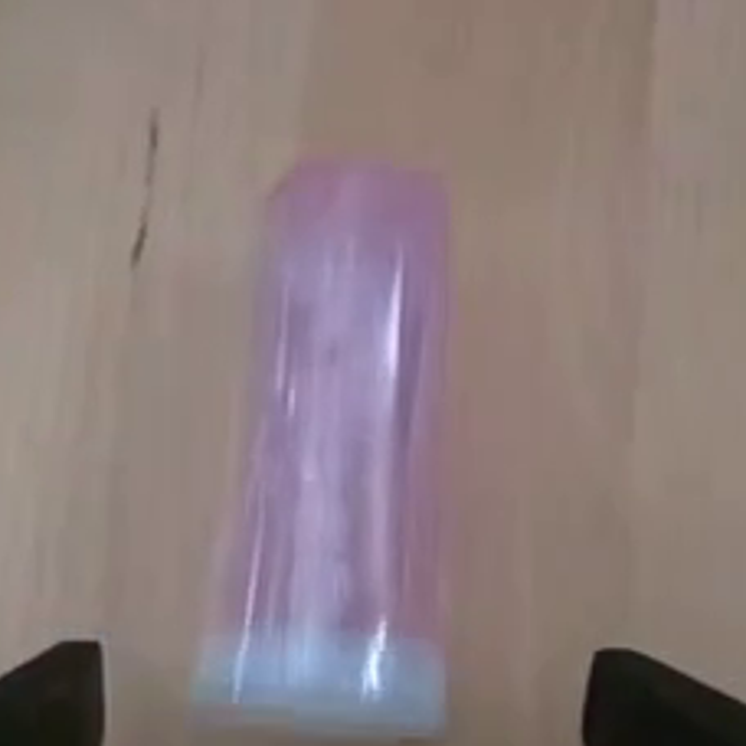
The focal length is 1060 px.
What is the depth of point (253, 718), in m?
0.123
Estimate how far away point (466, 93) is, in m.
0.142
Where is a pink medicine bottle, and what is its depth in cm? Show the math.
Pixel: (332, 446)
Edges: (321, 730), (326, 168)
Size in pixels = √((326 − 321)² + (730 − 168)²) = 562 px
Real size ≈ 7.3 cm
Depth = focal length × real size ÷ size in pixels = 1060 × 7.3 ÷ 562 = 13.8 cm
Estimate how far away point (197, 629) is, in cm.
12.6
